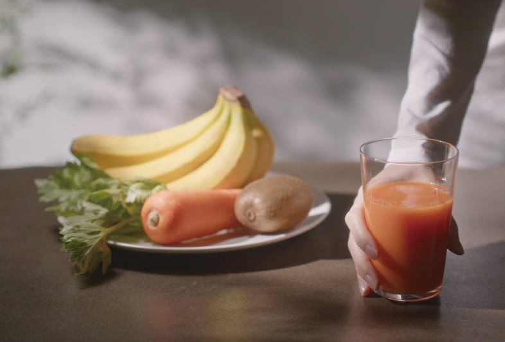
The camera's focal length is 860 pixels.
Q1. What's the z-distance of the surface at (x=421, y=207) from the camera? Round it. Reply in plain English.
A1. The distance from the camera to the surface at (x=421, y=207) comes out to 61 cm.

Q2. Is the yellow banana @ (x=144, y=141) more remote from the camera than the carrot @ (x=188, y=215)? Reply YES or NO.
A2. YES

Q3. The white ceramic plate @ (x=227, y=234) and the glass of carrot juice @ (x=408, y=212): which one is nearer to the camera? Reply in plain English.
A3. When the white ceramic plate @ (x=227, y=234) and the glass of carrot juice @ (x=408, y=212) are compared by distance to the camera, the closer is the glass of carrot juice.

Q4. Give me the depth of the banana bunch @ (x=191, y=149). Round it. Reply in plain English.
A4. Along the camera's viewing axis, the banana bunch @ (x=191, y=149) is 84 cm out.

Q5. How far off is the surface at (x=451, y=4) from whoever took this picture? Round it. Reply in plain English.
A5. The distance from the camera to the surface at (x=451, y=4) is 78 cm.

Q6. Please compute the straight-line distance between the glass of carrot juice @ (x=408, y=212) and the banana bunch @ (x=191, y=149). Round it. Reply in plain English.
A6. distance from the glass of carrot juice @ (x=408, y=212) to the banana bunch @ (x=191, y=149) is roughly 29 cm

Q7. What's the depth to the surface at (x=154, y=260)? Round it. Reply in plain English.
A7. The surface at (x=154, y=260) is at a depth of 72 cm.

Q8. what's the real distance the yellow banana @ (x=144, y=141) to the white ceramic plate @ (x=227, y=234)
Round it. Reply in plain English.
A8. The straight-line distance between the yellow banana @ (x=144, y=141) and the white ceramic plate @ (x=227, y=234) is 17 cm.

